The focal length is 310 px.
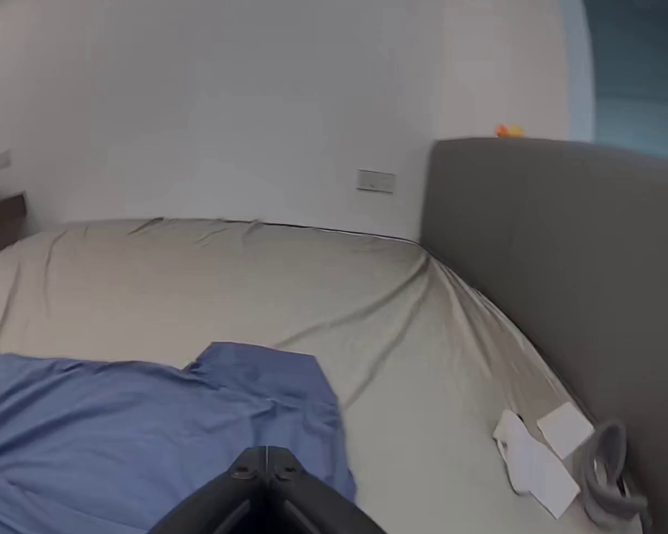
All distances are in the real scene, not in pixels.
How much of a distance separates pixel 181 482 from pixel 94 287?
0.643 metres

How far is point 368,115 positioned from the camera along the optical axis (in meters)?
1.365

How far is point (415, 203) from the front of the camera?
1.523 meters

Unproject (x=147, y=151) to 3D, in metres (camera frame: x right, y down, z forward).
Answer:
(-0.862, -0.608, 1.275)

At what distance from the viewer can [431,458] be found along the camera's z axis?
350mm

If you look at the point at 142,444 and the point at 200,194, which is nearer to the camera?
the point at 142,444

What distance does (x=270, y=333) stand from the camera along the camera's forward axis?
58.0cm

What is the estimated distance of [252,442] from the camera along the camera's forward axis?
0.322 meters

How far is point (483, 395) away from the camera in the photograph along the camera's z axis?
0.488m

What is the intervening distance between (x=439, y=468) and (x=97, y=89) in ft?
6.299

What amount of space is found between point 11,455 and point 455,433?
2.047 feet

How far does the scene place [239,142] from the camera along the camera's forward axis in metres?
1.336

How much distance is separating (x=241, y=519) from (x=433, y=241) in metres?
1.392

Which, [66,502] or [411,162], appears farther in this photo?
[411,162]

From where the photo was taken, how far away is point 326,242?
4.144 feet

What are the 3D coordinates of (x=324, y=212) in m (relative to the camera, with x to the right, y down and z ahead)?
(-0.040, -0.260, 1.494)

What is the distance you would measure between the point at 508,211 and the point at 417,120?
2.539ft

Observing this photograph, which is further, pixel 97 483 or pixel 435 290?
pixel 435 290

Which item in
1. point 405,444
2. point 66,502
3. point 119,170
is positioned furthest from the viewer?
point 119,170

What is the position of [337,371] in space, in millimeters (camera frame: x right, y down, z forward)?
(9, 172, 499)

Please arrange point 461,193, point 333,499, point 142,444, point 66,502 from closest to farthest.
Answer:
point 333,499, point 66,502, point 142,444, point 461,193

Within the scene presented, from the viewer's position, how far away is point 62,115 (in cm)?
110.8

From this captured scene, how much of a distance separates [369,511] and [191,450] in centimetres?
22.2
